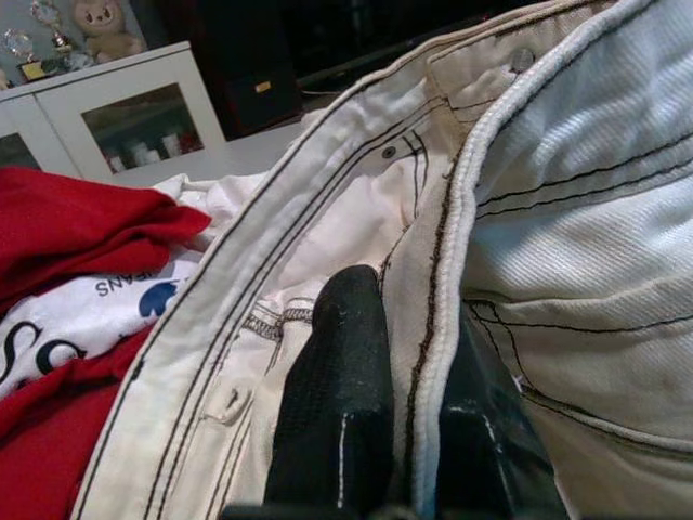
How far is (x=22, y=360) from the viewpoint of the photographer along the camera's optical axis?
0.23m

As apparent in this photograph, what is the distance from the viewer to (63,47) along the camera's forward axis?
44.41 inches

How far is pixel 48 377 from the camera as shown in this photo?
23.3 centimetres

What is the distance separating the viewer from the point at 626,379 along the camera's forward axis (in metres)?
0.08

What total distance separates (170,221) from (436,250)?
0.25 meters

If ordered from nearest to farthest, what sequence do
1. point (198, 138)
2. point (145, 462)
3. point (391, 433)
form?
point (391, 433) < point (145, 462) < point (198, 138)

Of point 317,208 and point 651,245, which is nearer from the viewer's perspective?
point 651,245

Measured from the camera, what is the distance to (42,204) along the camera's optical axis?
0.824ft

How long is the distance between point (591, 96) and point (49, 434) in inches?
10.48

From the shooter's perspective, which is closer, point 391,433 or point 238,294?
point 391,433

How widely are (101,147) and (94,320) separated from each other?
37.01 inches

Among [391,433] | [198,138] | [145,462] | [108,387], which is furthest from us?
[198,138]

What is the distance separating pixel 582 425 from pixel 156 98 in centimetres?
118.4

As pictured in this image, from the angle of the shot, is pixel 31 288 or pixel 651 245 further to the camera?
pixel 31 288

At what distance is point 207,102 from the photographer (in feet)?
3.73

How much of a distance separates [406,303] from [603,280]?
0.04 meters

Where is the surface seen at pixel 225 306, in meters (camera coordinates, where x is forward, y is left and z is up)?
(0.204, 0.057, -0.017)

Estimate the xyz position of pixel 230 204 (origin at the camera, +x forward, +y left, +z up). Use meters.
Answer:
(0.344, 0.093, 0.051)

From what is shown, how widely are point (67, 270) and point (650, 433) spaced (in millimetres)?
273

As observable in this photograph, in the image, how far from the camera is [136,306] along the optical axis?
0.26 meters

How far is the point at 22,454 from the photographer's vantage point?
21.6cm

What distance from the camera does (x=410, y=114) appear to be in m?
0.19

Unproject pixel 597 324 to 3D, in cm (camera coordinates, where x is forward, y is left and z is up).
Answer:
(8.2, -4.7, -1.0)
